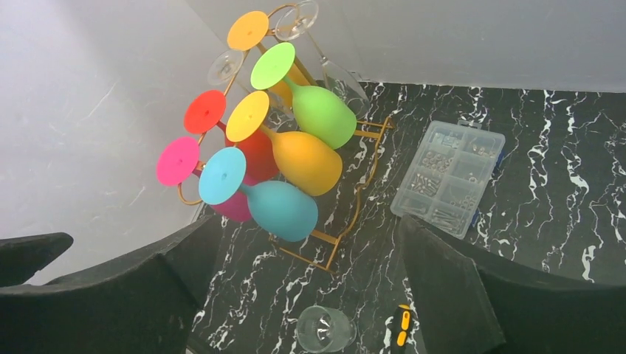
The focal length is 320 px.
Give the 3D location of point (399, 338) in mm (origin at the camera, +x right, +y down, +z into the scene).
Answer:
(137, 255, 511)

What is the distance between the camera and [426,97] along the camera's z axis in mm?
700

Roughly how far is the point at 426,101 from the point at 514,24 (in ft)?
0.71

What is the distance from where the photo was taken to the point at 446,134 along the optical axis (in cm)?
60.6

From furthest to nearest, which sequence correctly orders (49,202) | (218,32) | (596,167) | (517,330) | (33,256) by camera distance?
1. (218,32)
2. (49,202)
3. (596,167)
4. (33,256)
5. (517,330)

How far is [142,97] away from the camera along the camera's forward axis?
2.462 ft

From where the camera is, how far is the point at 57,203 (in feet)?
2.16

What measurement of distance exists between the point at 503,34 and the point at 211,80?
0.49 meters

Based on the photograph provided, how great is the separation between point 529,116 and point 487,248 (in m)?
0.26

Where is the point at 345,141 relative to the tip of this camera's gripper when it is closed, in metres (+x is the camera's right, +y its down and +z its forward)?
(0.058, -0.080, 0.362)

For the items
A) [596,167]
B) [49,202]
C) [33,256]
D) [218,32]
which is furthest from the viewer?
[218,32]

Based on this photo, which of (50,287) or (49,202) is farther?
(49,202)

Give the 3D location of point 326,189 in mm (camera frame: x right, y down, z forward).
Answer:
(20, 15, 491)

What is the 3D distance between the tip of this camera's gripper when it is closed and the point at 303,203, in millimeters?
316

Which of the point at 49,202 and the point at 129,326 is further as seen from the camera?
the point at 49,202

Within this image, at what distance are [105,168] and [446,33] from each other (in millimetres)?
764

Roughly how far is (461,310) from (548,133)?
61.5cm

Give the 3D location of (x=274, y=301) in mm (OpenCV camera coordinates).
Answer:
(-81, 253, 666)

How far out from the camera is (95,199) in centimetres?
71.4

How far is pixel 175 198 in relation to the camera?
0.88 m

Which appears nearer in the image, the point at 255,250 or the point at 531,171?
the point at 531,171

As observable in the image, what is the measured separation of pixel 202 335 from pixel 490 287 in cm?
77.1

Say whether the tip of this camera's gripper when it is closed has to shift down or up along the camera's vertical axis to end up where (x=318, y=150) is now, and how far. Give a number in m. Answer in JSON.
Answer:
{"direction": "up", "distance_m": 0.061}

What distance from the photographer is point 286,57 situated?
415 millimetres

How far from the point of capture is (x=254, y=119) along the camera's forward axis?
0.39m

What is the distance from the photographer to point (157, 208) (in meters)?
0.84

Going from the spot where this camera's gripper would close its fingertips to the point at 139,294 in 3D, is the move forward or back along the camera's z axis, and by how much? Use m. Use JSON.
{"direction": "back", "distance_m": 0.069}
